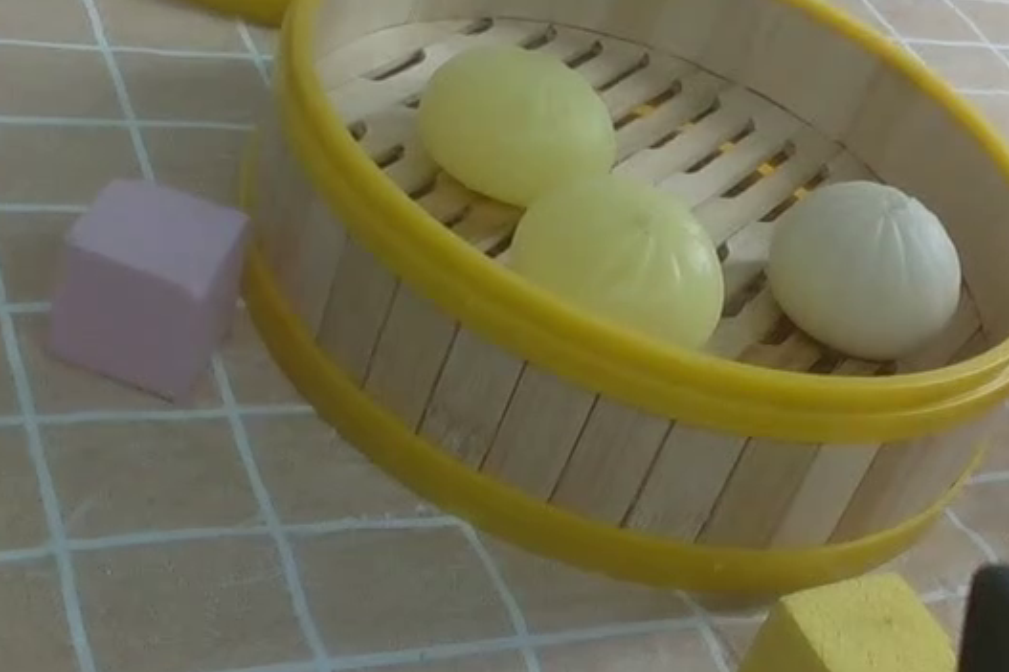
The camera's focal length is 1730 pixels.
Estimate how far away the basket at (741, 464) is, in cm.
42.0
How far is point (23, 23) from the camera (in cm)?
52.4
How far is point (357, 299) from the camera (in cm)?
40.6
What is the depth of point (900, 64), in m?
0.532
